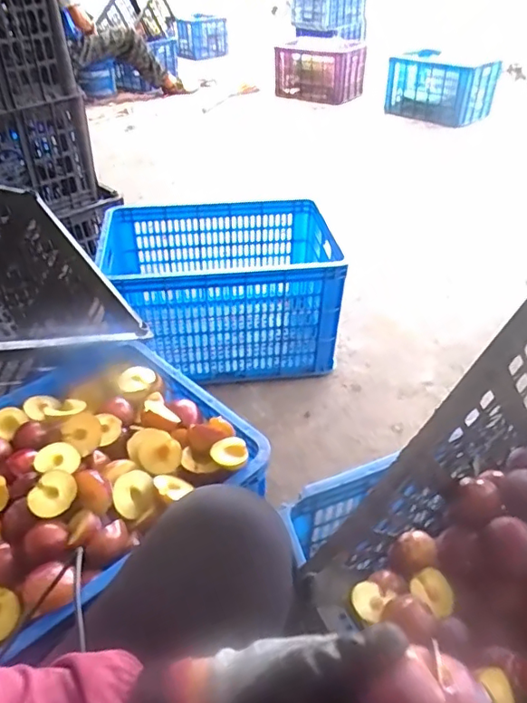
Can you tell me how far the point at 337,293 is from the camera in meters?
1.26

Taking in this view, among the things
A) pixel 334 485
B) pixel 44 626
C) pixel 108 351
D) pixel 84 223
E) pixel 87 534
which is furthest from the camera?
pixel 84 223

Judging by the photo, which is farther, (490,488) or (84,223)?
(84,223)

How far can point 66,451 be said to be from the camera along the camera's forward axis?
2.234 ft

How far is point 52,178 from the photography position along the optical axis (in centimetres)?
138.4

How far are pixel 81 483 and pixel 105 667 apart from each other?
319mm

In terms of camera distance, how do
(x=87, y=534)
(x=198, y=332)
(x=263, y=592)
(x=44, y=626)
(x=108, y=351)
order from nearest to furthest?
(x=263, y=592)
(x=44, y=626)
(x=87, y=534)
(x=108, y=351)
(x=198, y=332)

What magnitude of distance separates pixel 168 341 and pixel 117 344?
307mm

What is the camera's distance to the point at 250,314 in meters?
1.24

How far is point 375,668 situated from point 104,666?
161mm

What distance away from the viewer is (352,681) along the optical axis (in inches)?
11.52

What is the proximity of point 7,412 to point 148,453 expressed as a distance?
236mm

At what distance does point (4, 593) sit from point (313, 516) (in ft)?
1.22

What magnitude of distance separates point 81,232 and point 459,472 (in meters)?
1.15

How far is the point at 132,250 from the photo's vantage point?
139.7 centimetres

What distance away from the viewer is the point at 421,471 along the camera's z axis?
1.909 feet

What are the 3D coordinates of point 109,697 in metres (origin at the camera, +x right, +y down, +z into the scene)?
(-0.090, 0.200, 0.316)

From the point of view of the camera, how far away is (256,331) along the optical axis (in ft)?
4.11

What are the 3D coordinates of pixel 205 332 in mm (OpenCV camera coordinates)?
(-134, -43, 1224)

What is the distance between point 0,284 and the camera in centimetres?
128.1

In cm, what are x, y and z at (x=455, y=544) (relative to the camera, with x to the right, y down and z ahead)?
(22.7, 22.8, 65.6)

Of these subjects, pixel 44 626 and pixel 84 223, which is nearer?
pixel 44 626

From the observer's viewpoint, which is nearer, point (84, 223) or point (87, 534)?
point (87, 534)
